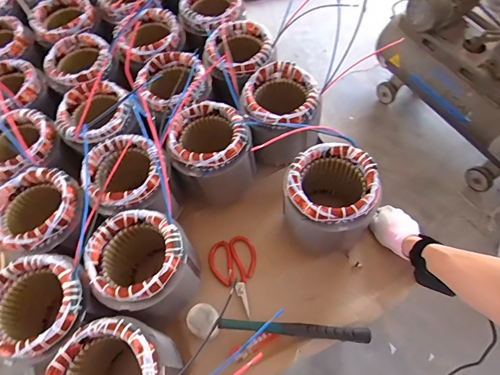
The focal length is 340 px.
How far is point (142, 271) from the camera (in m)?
0.499
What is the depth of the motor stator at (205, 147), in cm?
67.5
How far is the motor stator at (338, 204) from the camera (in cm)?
60.2
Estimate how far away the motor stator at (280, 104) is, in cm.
70.7
